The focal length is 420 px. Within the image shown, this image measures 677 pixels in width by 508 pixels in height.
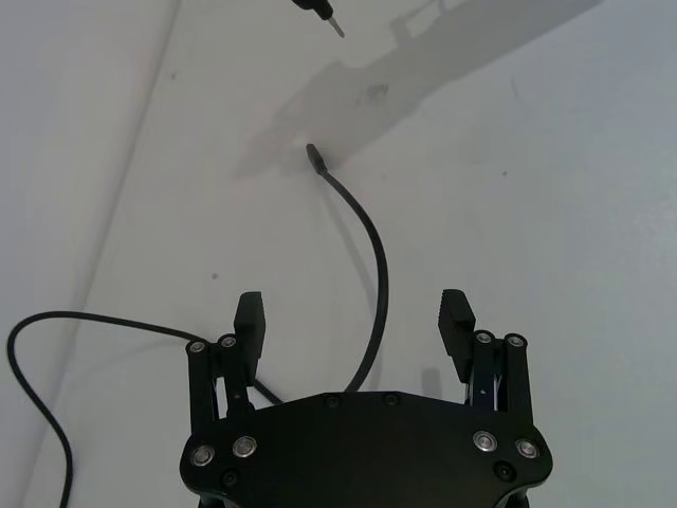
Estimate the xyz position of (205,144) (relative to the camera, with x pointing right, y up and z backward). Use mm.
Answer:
(-125, 105, -394)

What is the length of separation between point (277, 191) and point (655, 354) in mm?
250

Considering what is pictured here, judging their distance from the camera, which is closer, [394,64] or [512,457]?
[512,457]

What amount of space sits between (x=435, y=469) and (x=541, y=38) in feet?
0.960

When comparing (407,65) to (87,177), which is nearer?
(407,65)

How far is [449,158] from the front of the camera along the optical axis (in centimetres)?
26.9

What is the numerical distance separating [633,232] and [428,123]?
143 millimetres

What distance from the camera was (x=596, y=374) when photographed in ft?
0.608

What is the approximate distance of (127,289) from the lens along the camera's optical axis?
1.174 feet

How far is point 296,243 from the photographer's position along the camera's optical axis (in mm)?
288

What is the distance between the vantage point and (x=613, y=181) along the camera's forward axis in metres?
0.222

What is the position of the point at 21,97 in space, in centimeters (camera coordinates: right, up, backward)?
(-29.8, 14.9, -38.9)

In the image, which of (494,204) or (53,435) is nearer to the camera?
(494,204)

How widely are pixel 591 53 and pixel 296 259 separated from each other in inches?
9.06

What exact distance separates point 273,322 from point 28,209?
11.36 inches

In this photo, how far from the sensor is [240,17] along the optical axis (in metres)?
0.469

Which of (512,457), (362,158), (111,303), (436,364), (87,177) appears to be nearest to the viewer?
(512,457)

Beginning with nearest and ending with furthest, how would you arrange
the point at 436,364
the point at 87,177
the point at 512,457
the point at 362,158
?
the point at 512,457 < the point at 436,364 < the point at 362,158 < the point at 87,177

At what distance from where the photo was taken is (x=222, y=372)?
14.7 centimetres

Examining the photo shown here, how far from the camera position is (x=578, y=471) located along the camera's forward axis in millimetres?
171

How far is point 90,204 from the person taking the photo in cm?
43.9

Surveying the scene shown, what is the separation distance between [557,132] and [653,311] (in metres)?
0.115

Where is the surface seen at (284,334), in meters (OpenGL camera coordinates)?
(-0.033, -0.049, -0.256)
